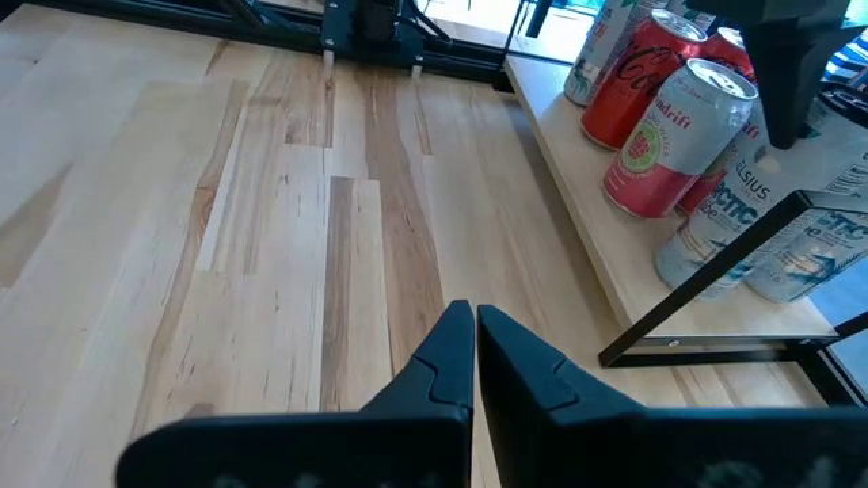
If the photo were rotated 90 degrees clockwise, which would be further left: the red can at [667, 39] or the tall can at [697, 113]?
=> The tall can
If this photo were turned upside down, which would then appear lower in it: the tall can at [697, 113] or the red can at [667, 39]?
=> The red can
